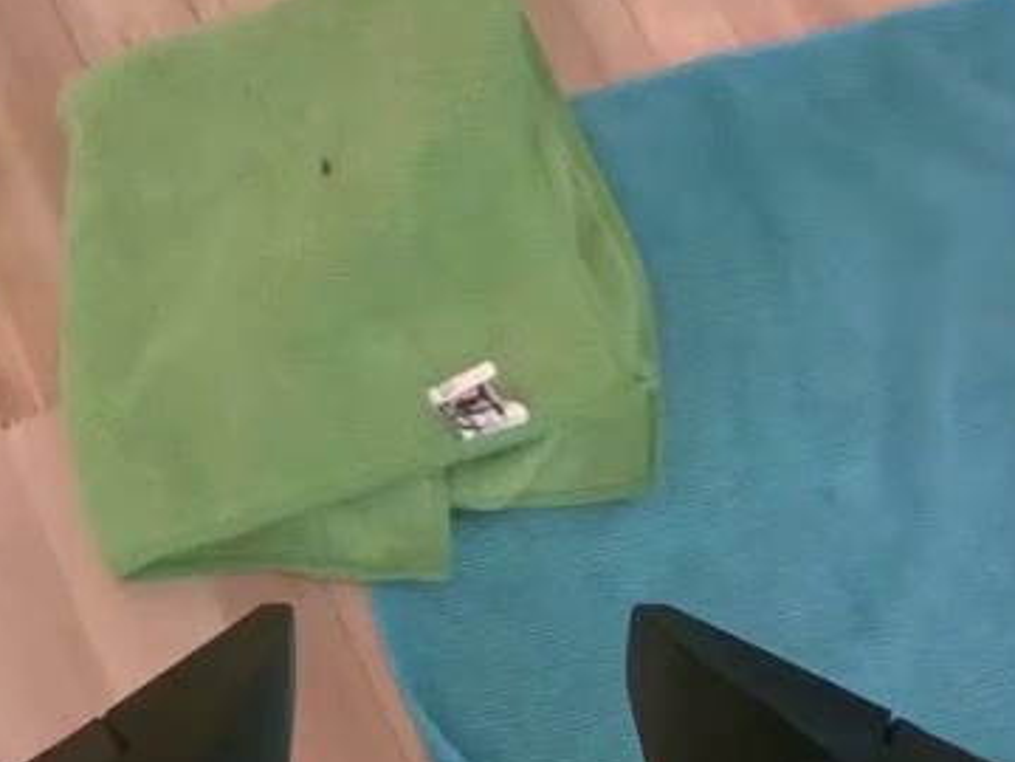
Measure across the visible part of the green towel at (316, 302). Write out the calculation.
Actual size ≈ 18.3 cm
Opposite edges: (63, 393), (613, 196)
Apparent size = √((613 - 63)² + (393 - 196)²) = 584 px
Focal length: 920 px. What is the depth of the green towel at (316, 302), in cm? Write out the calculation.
Depth = focal length · actual size / apparent size = 920 · 18.3 / 584 = 28.8 cm
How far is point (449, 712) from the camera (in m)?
0.291
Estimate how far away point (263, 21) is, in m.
0.299
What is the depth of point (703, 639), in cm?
9.3
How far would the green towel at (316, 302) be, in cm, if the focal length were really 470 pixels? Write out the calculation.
Depth = focal length · actual size / apparent size = 470 · 18.3 / 584 = 14.7 cm
